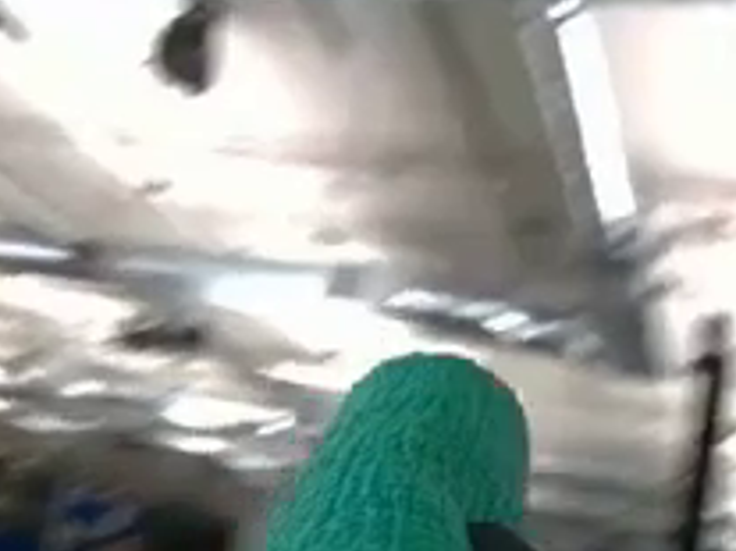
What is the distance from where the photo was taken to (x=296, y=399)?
5.351 metres

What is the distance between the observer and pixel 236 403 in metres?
5.308

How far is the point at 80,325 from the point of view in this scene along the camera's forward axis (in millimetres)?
5197

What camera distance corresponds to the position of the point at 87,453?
16.756 feet

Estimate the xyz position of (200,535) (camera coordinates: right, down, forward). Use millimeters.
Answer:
(-763, 1182, 5134)

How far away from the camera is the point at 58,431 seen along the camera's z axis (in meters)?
5.095

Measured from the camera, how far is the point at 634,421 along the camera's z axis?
16.660 feet

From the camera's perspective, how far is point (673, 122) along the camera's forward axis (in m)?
3.582

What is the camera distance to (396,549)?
0.083 m

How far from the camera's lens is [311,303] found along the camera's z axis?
5.162m

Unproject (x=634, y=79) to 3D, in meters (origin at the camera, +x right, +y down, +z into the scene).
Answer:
(0.770, -0.560, 3.437)
